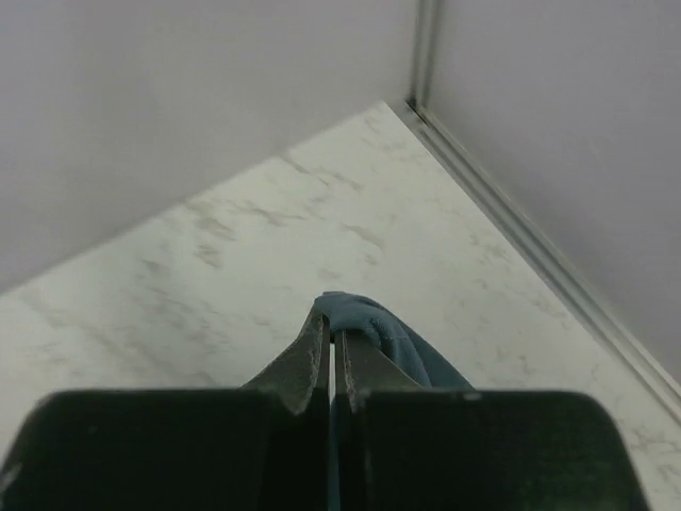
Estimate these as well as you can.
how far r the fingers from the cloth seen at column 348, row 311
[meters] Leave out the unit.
0.018

